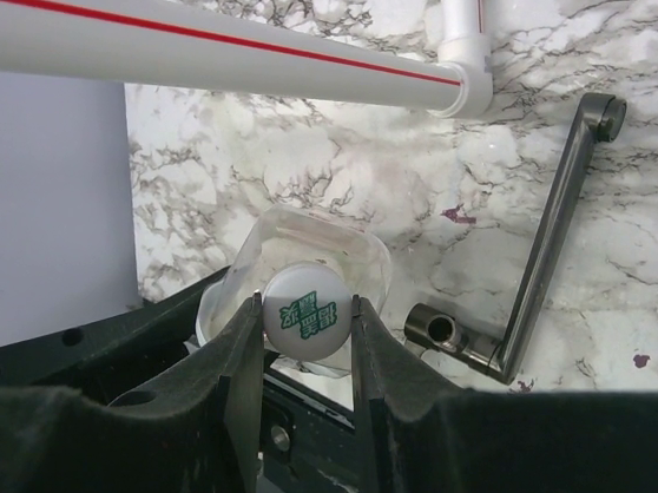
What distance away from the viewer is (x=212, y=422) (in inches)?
2.65

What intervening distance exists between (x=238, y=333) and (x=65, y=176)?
65.5 cm

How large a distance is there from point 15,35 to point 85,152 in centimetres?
63.0

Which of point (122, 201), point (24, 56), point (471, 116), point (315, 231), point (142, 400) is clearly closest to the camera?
point (142, 400)

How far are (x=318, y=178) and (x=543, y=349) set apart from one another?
0.236m

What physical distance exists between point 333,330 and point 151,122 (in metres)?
0.560

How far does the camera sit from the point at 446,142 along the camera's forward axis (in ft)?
1.115

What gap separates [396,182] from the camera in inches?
14.73

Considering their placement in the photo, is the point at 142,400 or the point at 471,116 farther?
the point at 471,116

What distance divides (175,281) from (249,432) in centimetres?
58.2

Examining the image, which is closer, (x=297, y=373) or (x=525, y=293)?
(x=525, y=293)

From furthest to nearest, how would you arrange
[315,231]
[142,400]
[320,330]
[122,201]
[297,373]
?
[122,201] → [297,373] → [315,231] → [320,330] → [142,400]

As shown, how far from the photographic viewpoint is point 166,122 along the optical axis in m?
0.589

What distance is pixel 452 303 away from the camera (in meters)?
0.359

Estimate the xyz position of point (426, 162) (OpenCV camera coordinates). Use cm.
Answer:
(7.4, -6.4, 35.4)

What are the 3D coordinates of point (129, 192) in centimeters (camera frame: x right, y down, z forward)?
(-31.3, -8.4, 72.2)

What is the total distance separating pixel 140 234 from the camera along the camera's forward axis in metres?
0.689

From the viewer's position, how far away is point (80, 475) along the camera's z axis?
39 millimetres

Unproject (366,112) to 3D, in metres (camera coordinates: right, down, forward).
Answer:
(0.031, -0.111, 0.383)

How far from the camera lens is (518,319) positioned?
11.79 inches

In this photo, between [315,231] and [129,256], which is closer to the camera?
[315,231]

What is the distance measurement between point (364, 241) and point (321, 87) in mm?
66

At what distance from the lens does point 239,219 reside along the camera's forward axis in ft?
1.713
